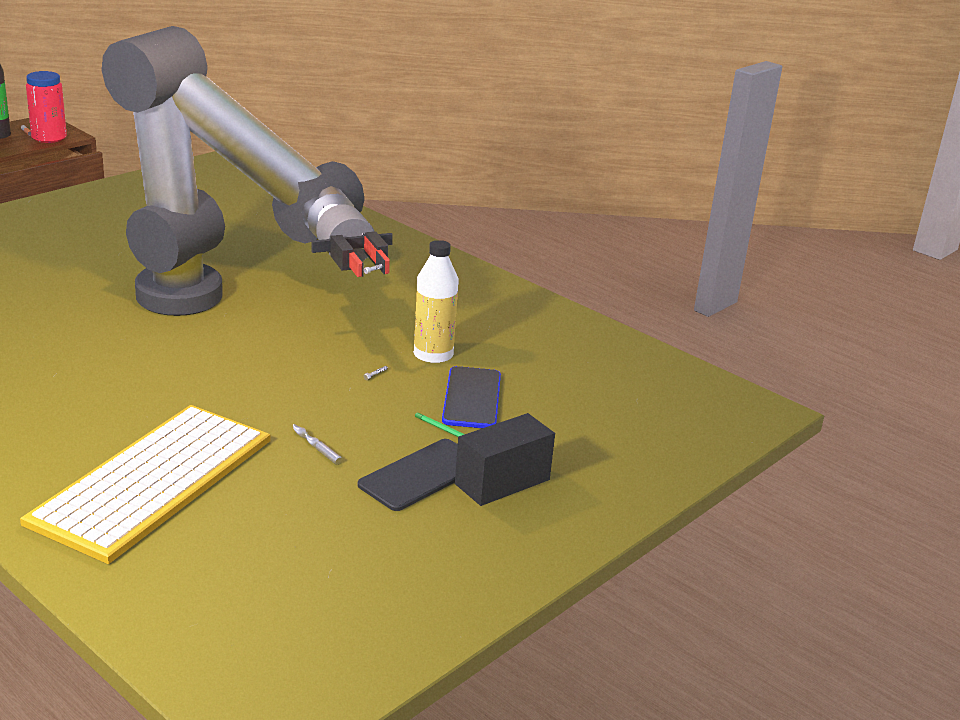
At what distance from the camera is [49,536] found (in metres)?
1.404

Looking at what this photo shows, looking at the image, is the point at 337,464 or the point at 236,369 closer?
the point at 337,464

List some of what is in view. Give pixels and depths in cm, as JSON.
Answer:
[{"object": "pencil", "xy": [438, 424], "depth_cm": 166.7}]

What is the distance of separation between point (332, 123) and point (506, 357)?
2.846 meters

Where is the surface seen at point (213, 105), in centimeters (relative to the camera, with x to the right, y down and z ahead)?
(-38.7, -37.0, 180.1)

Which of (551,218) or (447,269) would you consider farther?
(551,218)

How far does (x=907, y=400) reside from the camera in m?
3.606

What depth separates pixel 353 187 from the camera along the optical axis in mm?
1958

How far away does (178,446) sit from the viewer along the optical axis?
61.32 inches

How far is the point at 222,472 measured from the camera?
5.014ft

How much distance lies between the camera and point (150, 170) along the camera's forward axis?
1.817m

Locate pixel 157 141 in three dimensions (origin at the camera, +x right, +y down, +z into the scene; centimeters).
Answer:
(-46.6, -31.6, 179.3)

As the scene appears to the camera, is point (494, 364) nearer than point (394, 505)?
No

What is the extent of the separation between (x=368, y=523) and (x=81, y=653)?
1.170 ft

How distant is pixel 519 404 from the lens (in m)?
1.740

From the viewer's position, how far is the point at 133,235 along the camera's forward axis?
1.865m

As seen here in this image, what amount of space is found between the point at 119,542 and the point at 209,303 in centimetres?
60.1

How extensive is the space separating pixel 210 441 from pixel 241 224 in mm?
735
